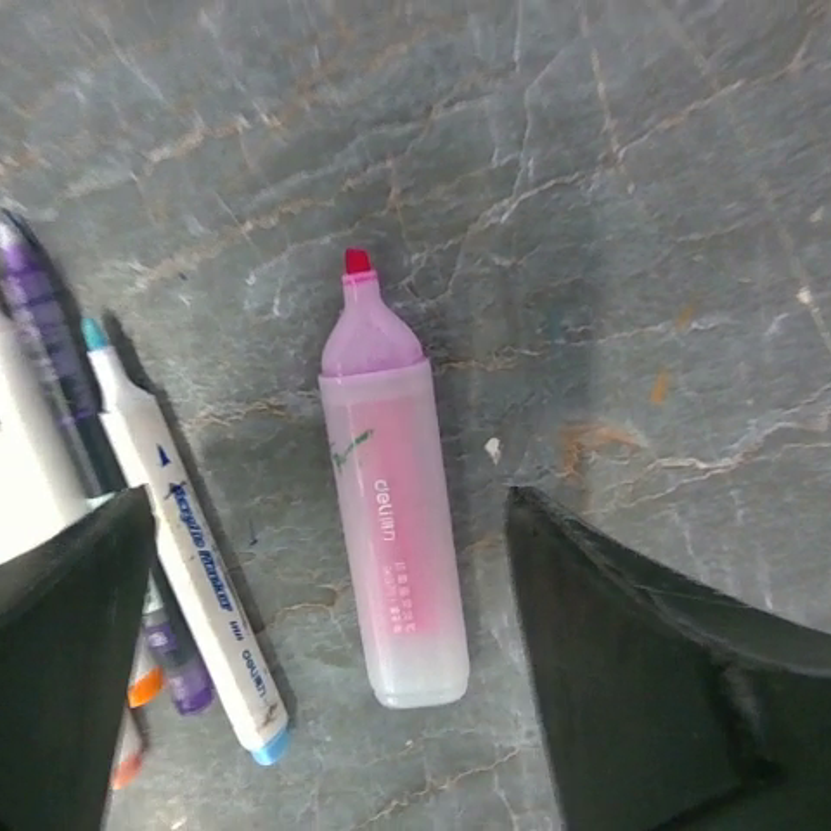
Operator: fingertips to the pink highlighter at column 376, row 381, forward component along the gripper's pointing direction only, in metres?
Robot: About 0.022 m.
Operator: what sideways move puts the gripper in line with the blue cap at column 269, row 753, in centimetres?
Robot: Left: 1.5 cm.
